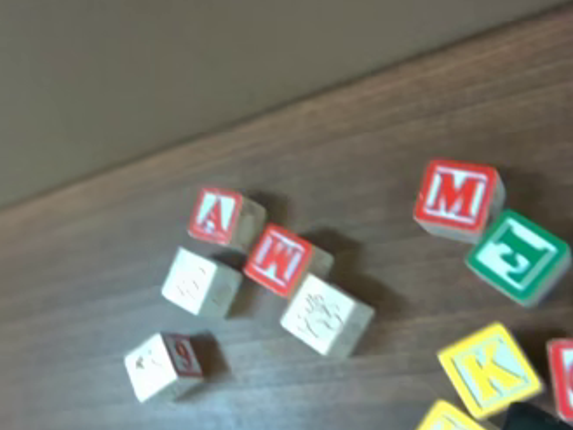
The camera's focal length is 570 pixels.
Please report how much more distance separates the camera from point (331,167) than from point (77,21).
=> 69 mm
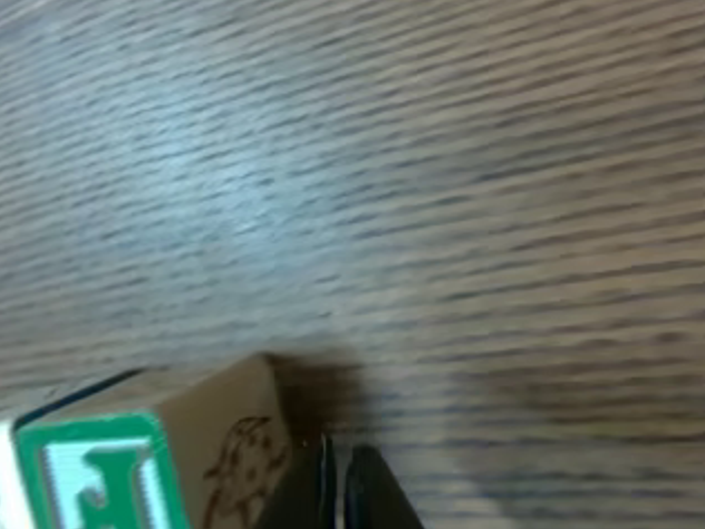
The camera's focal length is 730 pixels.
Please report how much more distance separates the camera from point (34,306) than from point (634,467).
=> 44 mm
